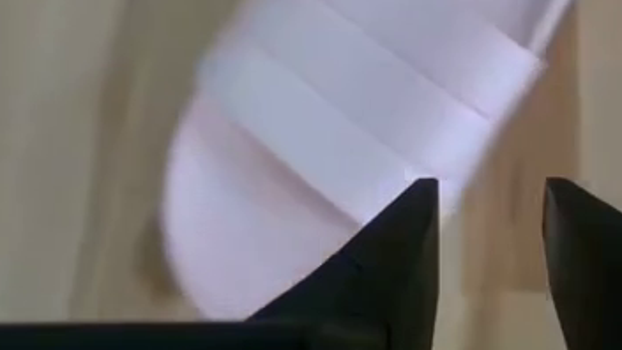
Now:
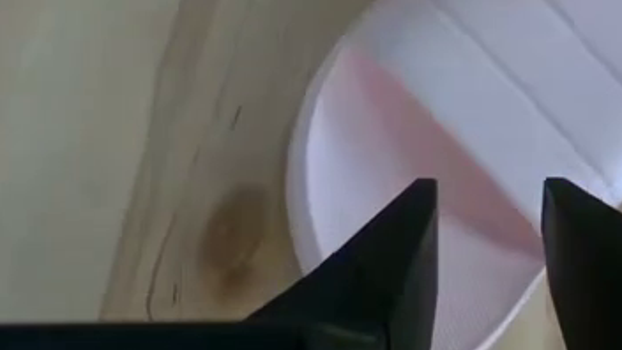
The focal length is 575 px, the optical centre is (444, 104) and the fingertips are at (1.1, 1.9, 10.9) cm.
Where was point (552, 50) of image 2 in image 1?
[351, 54]
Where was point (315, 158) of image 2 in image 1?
[183, 179]
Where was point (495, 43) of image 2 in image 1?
[298, 64]
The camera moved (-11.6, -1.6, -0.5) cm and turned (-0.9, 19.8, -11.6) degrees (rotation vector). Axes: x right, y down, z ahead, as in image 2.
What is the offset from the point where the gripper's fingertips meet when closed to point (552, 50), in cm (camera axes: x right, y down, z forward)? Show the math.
Same point in image 1: (351, 54)
Lens distortion: small
Without the rotation = (351, 54) rotated by (0.9, -19.8, 11.6) degrees = (142, -4)
Shift in x = 142 - 552 = -410 px
Pixels from centre = 142 - 444 = -302 px
Depth = (focal length * move right - pixels from centre * move ahead) / shift = (575 * (-11.6) - (-302) * (-0.5)) / (-410) = (-6670 - 151) / (-410) = -6821 / (-410) = 16.6 cm
Right of the camera = (x - centre x) * depth / focal length = (552 - 444) * 16.6 / 575 = 3.1 cm
Down from the camera = (y - centre y) * depth / focal length = (50 - 104) * 16.6 / 575 = -1.6 cm
From the fingertips = (right, down, depth) - fingertips = (3.1, -1.6, 16.6) - (1.1, 1.9, 10.9) = (2.0, -3.5, 5.7) cm
Would closing now pinch that exact spot? no
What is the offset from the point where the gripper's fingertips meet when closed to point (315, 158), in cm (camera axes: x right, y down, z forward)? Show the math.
Same point in image 1: (183, 179)
Lens distortion: small
Without the rotation = (183, 179) rotated by (0.9, -19.8, 11.6) degrees = (-126, 96)
Shift in x = -126 - 315 = -441 px
Pixels from centre = -126 - 444 = -570 px
Depth = (focal length * move right - pixels from centre * move ahead) / shift = (575 * (-11.6) - (-570) * (-0.5)) / (-441) = (-6670 - 285) / (-441) = -6955 / (-441) = 15.8 cm
Right of the camera = (x - centre x) * depth / focal length = (315 - 444) * 15.8 / 575 = -3.5 cm
Down from the camera = (y - centre y) * depth / focal length = (158 - 104) * 15.8 / 575 = 1.5 cm
From the fingertips = (right, down, depth) - fingertips = (-3.5, 1.5, 15.8) - (1.1, 1.9, 10.9) = (-4.6, -0.4, 4.9) cm
Would closing now pinch that exact spot? no
